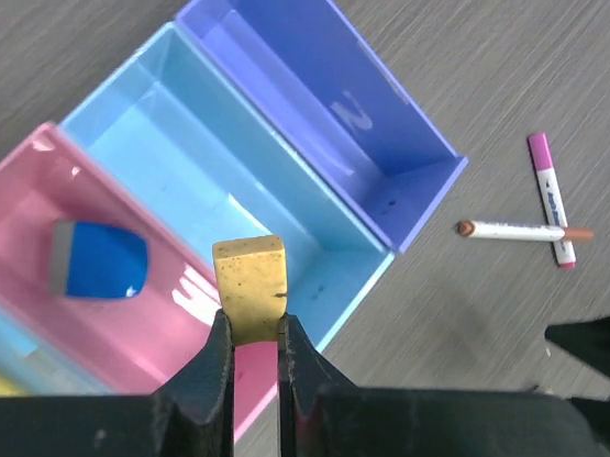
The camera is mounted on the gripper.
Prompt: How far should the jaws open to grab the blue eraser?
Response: Approx. 0.051 metres.

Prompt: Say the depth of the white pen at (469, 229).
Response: Approx. 0.342 metres.

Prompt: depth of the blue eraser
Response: Approx. 0.237 metres.

